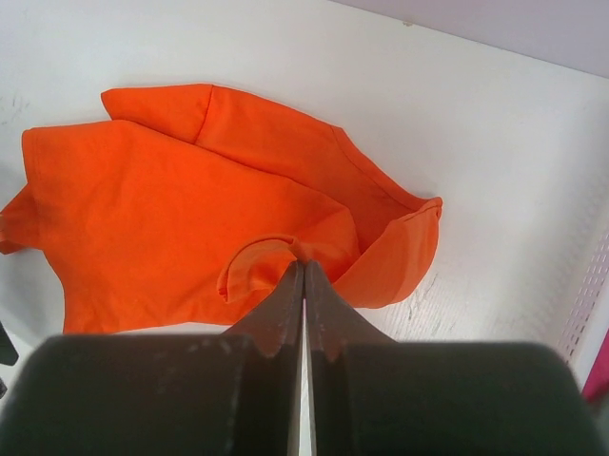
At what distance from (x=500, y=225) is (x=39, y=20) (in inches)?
23.64

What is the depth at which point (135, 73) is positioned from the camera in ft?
1.447

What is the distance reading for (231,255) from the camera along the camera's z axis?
1.355 feet

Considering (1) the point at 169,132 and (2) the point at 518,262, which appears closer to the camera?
(2) the point at 518,262

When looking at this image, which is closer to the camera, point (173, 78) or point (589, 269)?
point (589, 269)

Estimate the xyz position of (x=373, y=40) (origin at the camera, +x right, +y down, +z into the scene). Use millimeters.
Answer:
(73, -209, 399)

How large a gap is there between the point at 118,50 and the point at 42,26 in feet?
0.371

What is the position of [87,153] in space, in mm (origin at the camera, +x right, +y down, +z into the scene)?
(-261, -95, 440)

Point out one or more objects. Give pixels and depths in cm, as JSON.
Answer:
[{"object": "orange t-shirt", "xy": [162, 218], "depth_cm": 42.6}]

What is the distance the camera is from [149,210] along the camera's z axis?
42.8cm

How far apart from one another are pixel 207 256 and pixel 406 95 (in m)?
0.279

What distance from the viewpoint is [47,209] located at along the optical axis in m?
0.455

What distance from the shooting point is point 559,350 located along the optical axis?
345 millimetres

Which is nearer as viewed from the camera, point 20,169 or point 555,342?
point 555,342

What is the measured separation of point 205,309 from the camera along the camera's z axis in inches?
16.51

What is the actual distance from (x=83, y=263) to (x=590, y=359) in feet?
1.677

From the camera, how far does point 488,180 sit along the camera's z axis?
377 mm

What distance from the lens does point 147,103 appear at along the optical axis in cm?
42.5
